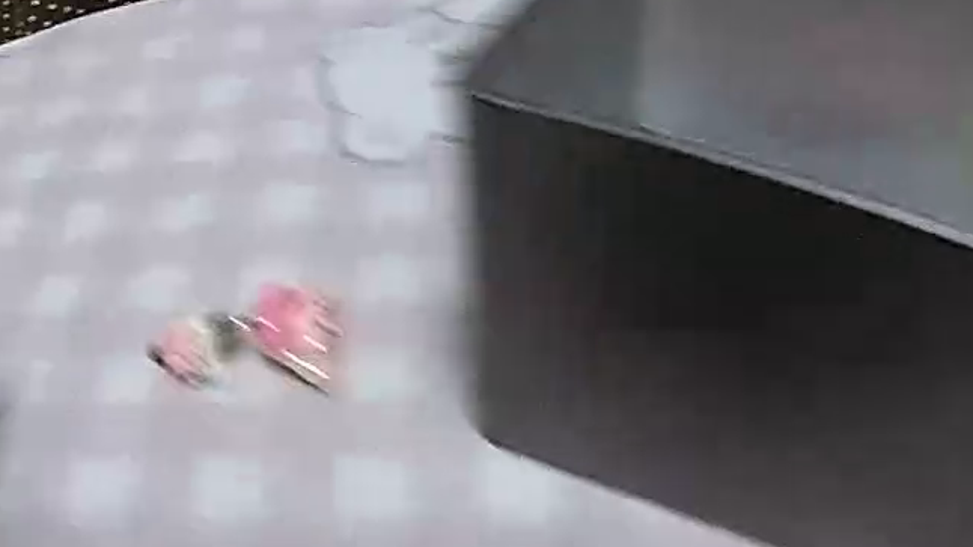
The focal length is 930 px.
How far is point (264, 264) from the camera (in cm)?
18.9
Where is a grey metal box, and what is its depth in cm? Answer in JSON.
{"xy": [851, 165], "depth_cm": 18.2}
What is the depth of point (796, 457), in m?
0.122
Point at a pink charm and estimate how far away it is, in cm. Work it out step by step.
Position in the image: (291, 321)
Edges: (254, 303), (337, 353)
Size in pixels = sqrt((337 - 254)^2 + (353 - 303)^2) = 97 px
True size: about 1.8 cm
Distance = focal length * true size / size in pixels = 930 * 1.8 / 97 = 17.3 cm
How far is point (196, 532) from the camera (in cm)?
15.1
